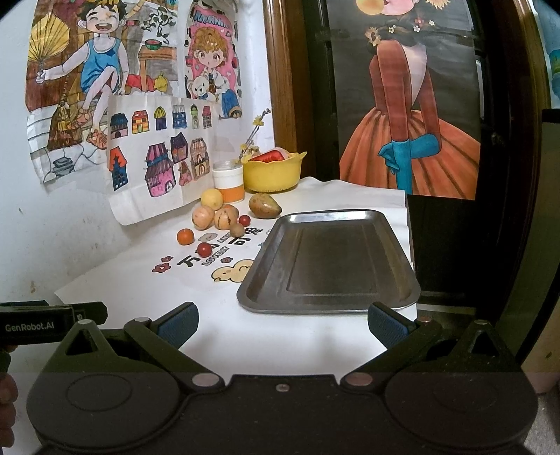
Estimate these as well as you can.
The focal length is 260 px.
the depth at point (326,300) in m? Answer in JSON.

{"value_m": 0.289}

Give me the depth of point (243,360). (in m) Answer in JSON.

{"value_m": 0.218}

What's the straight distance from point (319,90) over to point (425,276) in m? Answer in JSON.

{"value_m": 0.939}

